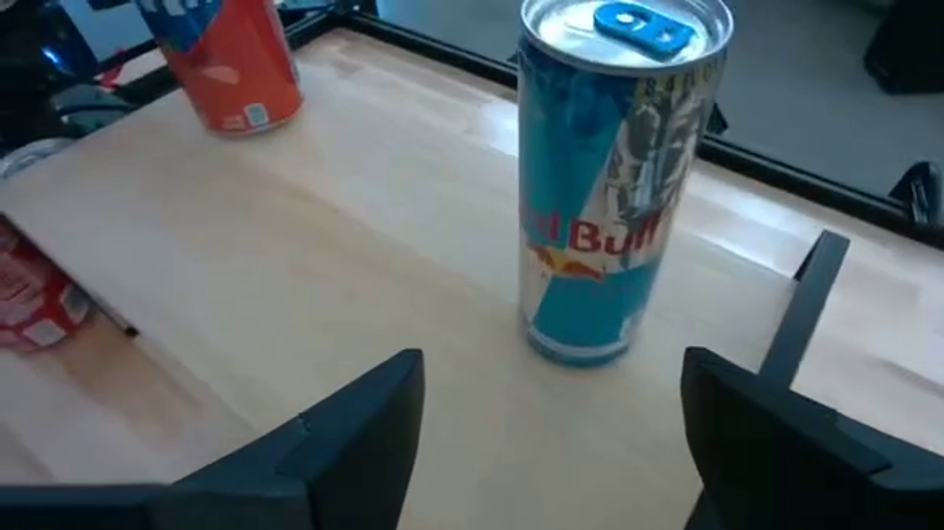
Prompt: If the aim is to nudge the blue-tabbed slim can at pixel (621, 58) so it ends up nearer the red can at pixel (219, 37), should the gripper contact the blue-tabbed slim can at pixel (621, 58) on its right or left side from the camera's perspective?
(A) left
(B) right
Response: B

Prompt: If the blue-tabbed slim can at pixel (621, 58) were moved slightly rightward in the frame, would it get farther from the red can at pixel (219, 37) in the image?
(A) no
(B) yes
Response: B

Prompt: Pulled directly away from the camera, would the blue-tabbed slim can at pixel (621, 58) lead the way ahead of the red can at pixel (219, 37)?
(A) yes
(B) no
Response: B

